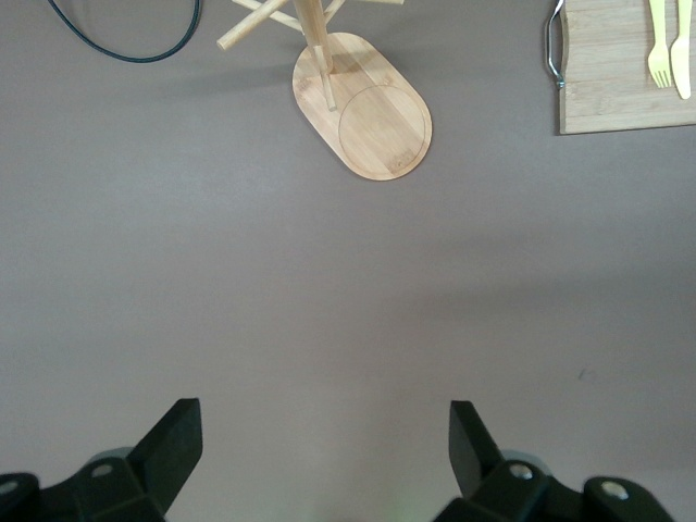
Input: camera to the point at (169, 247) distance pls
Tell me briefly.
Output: Close to 62.0 cm.
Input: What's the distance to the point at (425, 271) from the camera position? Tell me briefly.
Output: That's 62.2 cm.
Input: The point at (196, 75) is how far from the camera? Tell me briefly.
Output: Approximately 58.4 cm.
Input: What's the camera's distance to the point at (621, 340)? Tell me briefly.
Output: The point at (621, 340) sits about 63.5 cm away.
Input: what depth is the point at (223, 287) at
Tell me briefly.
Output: Depth: 62.8 cm.
